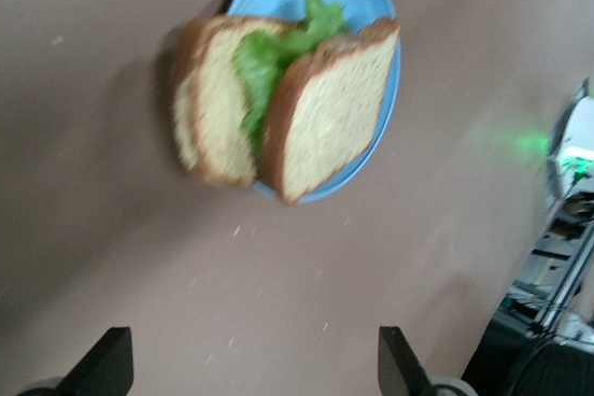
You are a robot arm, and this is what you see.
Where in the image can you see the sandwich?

<280, 114>

